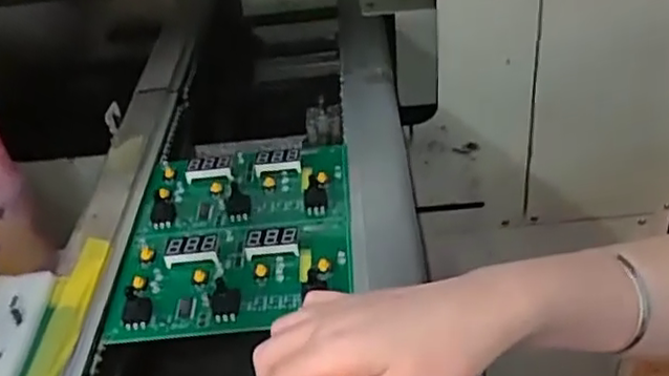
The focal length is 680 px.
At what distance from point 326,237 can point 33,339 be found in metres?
0.207

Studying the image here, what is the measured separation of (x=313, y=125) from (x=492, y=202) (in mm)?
246

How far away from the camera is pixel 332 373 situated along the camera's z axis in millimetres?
309

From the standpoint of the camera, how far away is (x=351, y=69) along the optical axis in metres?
0.674

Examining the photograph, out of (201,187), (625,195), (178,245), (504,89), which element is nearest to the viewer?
(178,245)

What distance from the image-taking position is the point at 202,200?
0.557m

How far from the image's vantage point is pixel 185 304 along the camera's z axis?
46.0 centimetres

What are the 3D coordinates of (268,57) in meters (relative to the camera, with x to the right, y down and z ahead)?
(-0.096, -0.192, 1.002)

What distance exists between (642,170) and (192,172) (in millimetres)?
507

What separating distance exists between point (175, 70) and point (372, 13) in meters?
0.223

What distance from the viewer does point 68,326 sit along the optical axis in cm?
44.0

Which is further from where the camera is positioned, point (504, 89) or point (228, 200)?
point (504, 89)

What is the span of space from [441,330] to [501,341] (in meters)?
0.028

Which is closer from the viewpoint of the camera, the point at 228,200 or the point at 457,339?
the point at 457,339

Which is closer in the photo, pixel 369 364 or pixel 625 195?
pixel 369 364

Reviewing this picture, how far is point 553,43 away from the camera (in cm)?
65.7

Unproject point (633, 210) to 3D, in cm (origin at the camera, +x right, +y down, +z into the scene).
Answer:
(34.7, 2.6, 79.2)

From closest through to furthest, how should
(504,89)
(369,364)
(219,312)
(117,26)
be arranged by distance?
(369,364)
(219,312)
(504,89)
(117,26)

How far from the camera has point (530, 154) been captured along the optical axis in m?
0.744

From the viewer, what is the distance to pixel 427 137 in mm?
721

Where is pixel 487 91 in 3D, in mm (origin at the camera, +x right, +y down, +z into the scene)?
(152, -96, 682)

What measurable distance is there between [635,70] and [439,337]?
51.2 centimetres

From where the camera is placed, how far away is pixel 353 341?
1.014 feet
